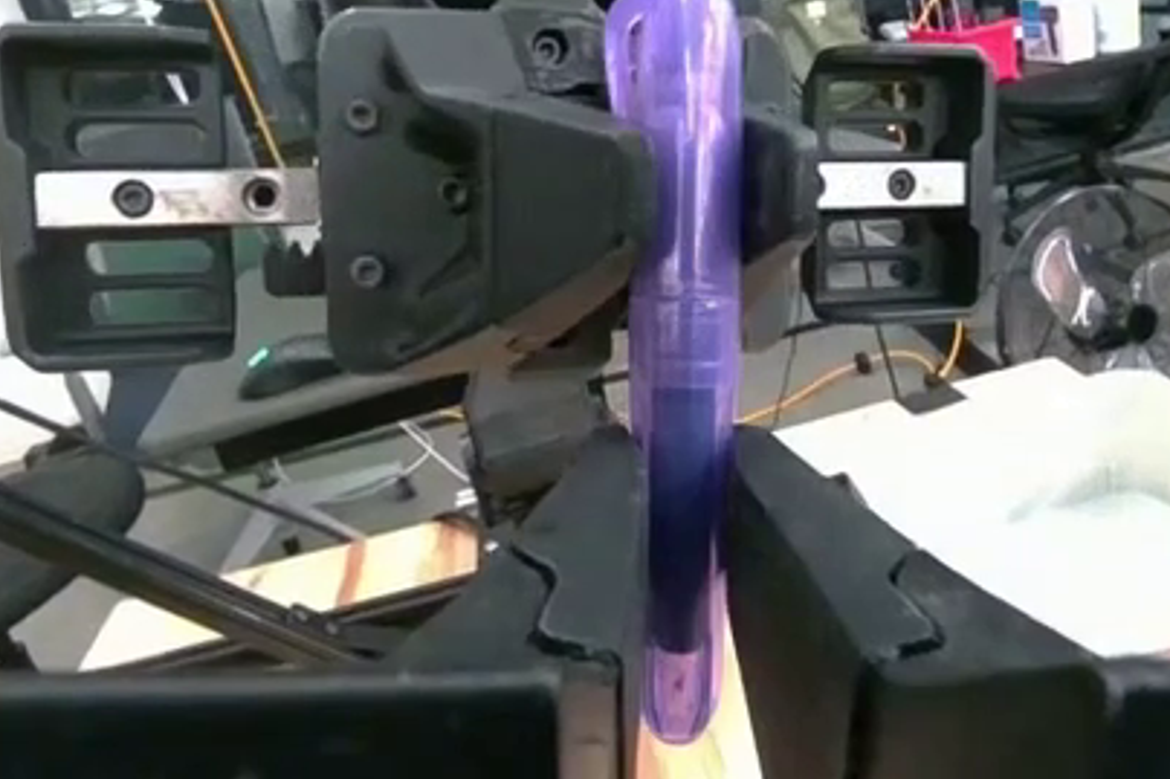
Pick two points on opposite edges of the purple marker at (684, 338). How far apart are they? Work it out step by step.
Physical size: about 1.1 cm
Edges: (634, 341), (741, 336)
Size in pixels = sqrt((741 - 634)^2 + (341 - 336)^2) = 107 px
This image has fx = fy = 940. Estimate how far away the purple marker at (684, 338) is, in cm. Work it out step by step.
Depth = focal length * physical size / size in pixels = 940 * 1.1 / 107 = 9.7 cm
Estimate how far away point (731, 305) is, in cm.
9.6
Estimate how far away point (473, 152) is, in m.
0.127
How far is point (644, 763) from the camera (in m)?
0.470
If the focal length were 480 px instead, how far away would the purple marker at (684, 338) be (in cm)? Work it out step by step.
Depth = focal length * physical size / size in pixels = 480 * 1.1 / 107 = 4.9 cm
